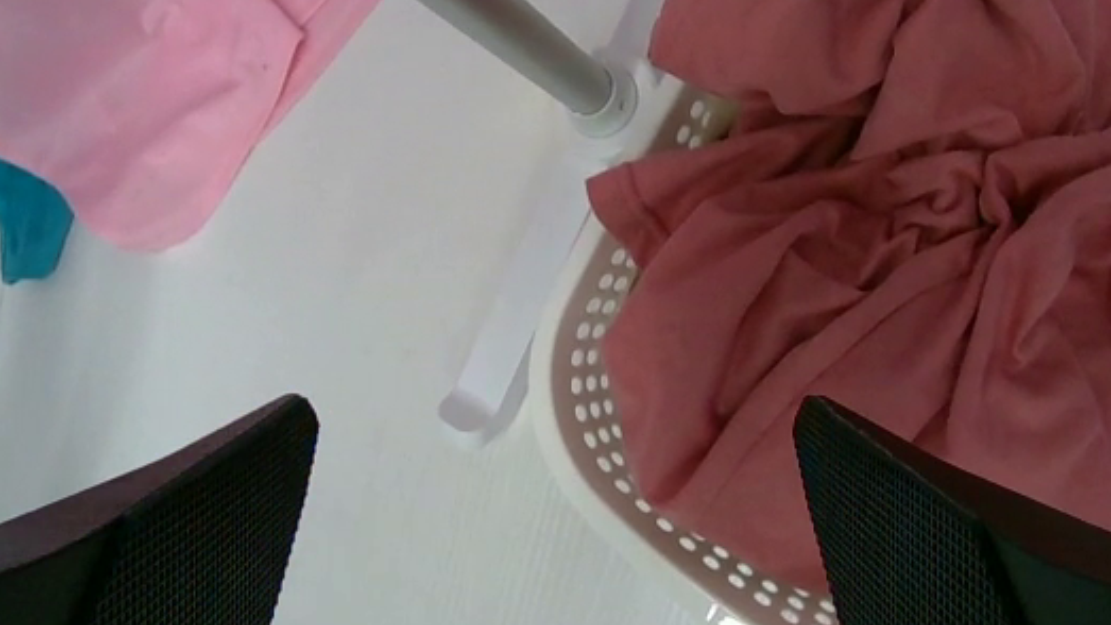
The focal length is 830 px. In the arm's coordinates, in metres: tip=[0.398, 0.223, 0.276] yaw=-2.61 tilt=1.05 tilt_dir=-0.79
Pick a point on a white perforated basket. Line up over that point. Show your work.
White perforated basket: pixel (608, 492)
Going straight down, the gripper lands at: (731, 399)
Offset right in the picture ≈ -0.057 m
Offset up in the picture ≈ -0.036 m
Picture right, in the arm's axes = (cos(yaw), sin(yaw)) = (cos(-2.61), sin(-2.61)) = (-0.862, -0.507)
Picture up, in the arm's axes = (-sin(yaw), cos(yaw)) = (0.507, -0.862)
Move = offset right * picture right + offset up * picture up = -0.057 * (-0.862, -0.507) + (-0.036) * (0.507, -0.862) = (0.031, 0.060) m
Target = tip + move = (0.398, 0.223) + (0.031, 0.060) = (0.429, 0.283) m
Length of the move = sqrt(0.031^2 + 0.060^2) = 0.068 m
Lined up before the move (within 0.02 m)? 0.068 >= 0.02, so no
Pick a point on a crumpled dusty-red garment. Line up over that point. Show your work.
Crumpled dusty-red garment: pixel (937, 215)
Going straight down, the gripper lands at: (731, 399)
Offset right in the picture ≈ 0.068 m
Offset up in the picture ≈ 0.060 m
Picture right, in the arm's axes = (cos(yaw), sin(yaw)) = (cos(-2.61), sin(-2.61)) = (-0.862, -0.507)
Picture up, in the arm's axes = (-sin(yaw), cos(yaw)) = (0.507, -0.862)
Move = offset right * picture right + offset up * picture up = 0.068 * (-0.862, -0.507) + 0.060 * (0.507, -0.862) = (-0.028, -0.086) m
Target = tip + move = (0.398, 0.223) + (-0.028, -0.086) = (0.370, 0.137) m
Length of the move = sqrt((-0.028)^2 + (-0.086)^2) = 0.090 m
Lined up before the move (within 0.02 m)? 0.090 >= 0.02, so no
